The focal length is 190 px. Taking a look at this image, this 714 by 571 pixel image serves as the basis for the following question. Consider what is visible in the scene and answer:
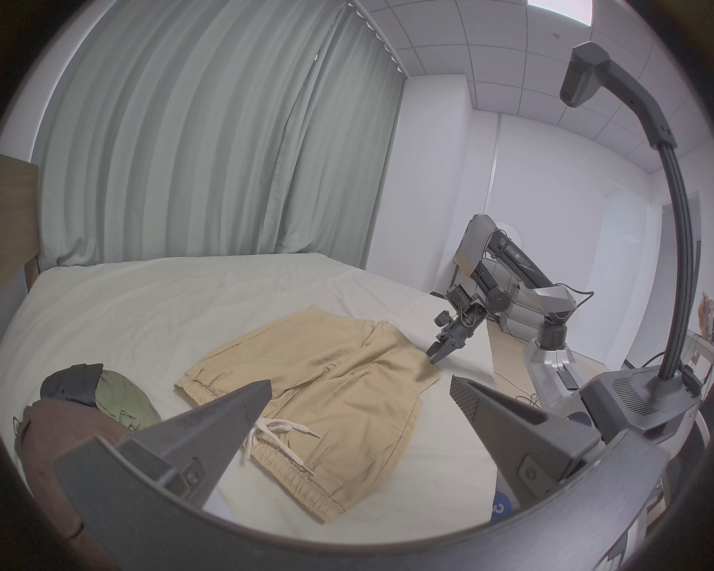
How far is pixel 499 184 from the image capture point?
2.017m

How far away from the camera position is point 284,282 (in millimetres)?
847

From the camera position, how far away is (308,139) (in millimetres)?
1194

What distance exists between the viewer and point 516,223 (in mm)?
2009

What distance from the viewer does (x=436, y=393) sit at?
1.274ft

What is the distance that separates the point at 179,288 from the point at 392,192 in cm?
222.0

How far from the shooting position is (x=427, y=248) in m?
2.130

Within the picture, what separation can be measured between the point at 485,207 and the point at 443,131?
111.3cm

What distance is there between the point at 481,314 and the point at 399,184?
2085mm

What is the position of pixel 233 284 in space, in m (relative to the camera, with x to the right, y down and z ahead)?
(-0.488, -0.005, 0.687)

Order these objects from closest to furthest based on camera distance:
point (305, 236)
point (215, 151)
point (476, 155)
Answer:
point (215, 151), point (305, 236), point (476, 155)

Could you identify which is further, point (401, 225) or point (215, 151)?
point (401, 225)

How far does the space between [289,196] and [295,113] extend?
597mm

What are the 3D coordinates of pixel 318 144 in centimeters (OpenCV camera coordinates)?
(-30.0, -109.8, 127.2)

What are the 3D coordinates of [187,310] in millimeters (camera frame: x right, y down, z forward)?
(-477, 71, 433)

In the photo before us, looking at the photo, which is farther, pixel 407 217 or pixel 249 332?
pixel 407 217

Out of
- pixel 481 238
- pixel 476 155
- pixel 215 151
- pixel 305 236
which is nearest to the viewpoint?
pixel 481 238

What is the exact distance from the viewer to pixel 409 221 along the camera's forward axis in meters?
2.139

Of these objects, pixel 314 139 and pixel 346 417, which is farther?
pixel 314 139

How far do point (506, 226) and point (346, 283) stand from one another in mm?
2374

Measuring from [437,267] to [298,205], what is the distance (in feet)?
6.086

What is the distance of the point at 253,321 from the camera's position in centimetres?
49.3

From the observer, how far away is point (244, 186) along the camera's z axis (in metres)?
1.021
